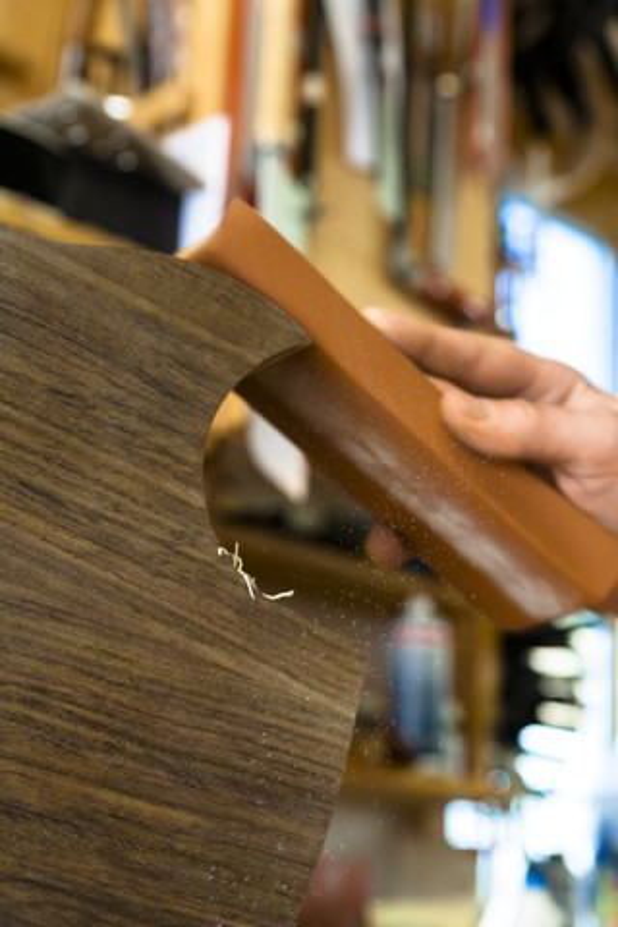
Need depth of the wood shaving from the camera. [centimetres] Round it. Return JSON.
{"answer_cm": 41}
